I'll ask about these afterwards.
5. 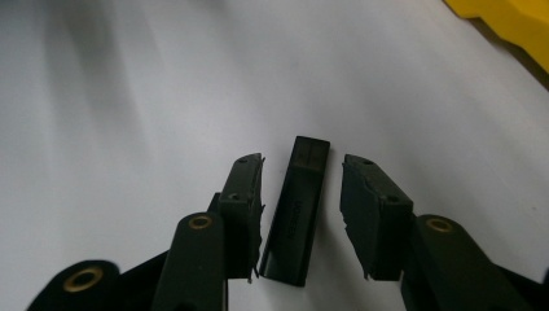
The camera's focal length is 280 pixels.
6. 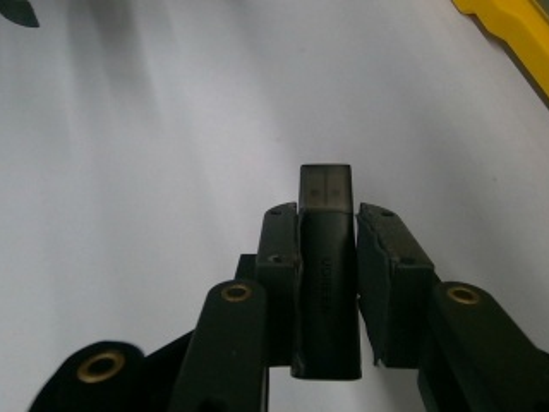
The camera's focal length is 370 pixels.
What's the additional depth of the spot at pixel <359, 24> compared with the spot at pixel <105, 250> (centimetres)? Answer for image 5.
3.1 centimeters
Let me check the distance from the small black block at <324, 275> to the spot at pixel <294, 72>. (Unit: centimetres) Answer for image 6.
14.8 centimeters
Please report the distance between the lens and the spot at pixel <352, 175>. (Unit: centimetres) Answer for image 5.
8.7 centimeters
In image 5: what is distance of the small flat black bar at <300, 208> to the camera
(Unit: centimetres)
10.1 centimeters
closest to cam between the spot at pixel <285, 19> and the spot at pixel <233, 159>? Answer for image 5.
the spot at pixel <233, 159>
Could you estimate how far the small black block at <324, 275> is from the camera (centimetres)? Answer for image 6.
9.0 centimeters
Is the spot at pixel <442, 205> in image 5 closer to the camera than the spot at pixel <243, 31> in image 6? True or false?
true
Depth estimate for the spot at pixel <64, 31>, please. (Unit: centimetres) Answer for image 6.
24.3 centimeters
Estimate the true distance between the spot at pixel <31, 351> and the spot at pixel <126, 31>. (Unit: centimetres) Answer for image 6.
18.6 centimeters
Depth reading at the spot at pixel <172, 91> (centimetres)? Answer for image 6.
21.4 centimeters
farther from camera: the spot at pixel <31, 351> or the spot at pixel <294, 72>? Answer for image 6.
the spot at pixel <294, 72>
